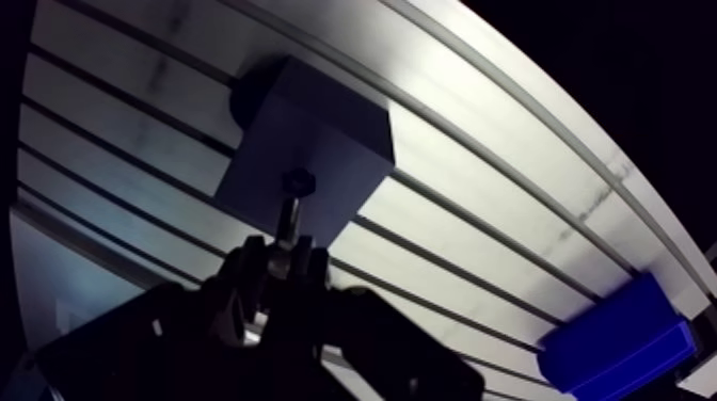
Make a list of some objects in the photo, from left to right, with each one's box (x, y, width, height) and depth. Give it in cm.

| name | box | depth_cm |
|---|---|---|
| dark gray box | [214, 58, 181, 188] | 19.4 |
| blue box | [538, 274, 158, 126] | 32.7 |

